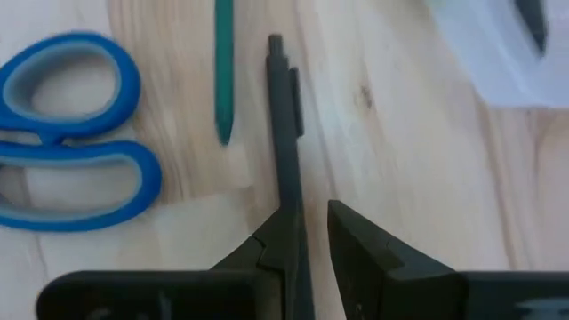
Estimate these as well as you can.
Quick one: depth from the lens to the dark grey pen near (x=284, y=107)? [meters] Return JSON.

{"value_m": 0.123}

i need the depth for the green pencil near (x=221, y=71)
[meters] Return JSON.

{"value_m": 0.121}

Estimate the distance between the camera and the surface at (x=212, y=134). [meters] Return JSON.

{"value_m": 0.123}

